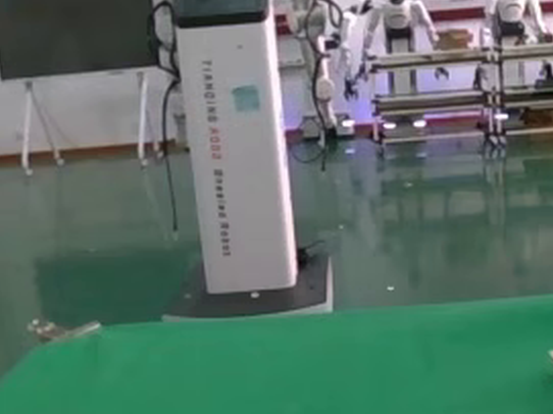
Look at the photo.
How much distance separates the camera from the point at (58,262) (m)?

4.27m

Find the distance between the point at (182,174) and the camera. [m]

5.95m

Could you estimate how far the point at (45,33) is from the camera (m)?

6.85m

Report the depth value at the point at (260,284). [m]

2.95m

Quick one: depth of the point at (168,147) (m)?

6.53m

